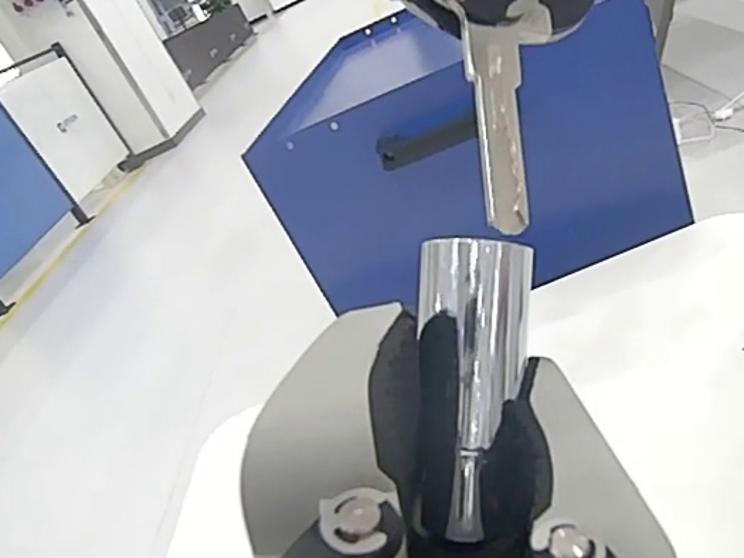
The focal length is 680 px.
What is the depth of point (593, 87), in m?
0.629
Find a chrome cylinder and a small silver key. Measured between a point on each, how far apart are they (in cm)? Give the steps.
Chrome cylinder: at (475, 285), depth ≈ 11.3 cm
Small silver key: at (493, 55), depth ≈ 11.6 cm
Difference in the image plane ≈ 4.0 cm
Depth difference = 11.6 - 11.3 = 0.3 cm
Total distance = √(difference in the image plane² + depth difference²) = √(4.0² + 0.3²) = 4.0 cm
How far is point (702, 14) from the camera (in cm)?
325.9
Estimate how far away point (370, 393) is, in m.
0.101
